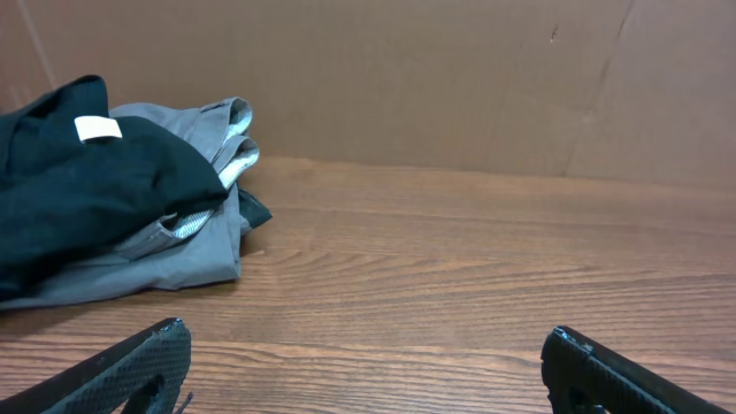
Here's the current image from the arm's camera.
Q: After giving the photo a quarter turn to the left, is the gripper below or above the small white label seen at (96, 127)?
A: above
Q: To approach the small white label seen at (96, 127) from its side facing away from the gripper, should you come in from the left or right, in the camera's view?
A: left
